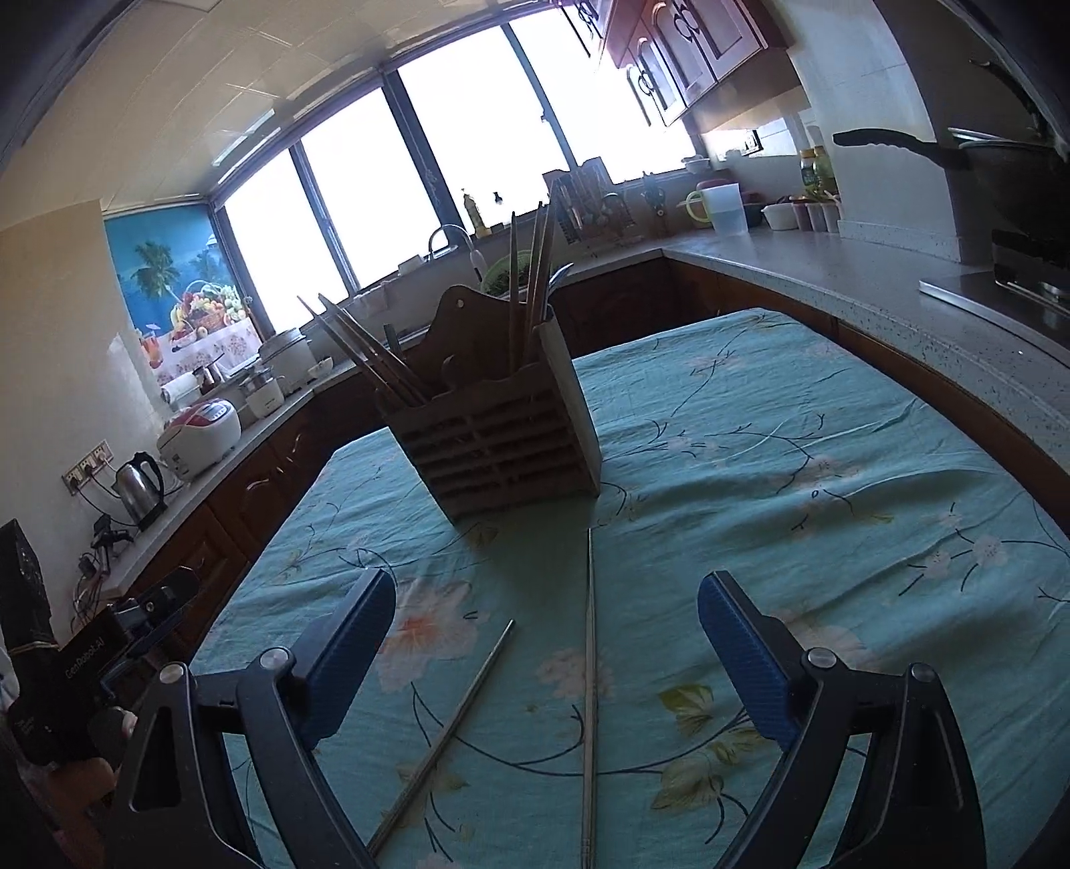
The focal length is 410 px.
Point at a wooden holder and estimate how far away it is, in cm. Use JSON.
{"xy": [495, 442], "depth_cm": 31.1}
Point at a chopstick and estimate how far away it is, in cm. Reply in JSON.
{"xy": [418, 779], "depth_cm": 16.0}
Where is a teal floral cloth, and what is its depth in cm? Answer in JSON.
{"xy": [760, 454], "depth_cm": 28.2}
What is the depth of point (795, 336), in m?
0.422
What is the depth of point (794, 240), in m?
0.696
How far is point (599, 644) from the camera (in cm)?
20.8
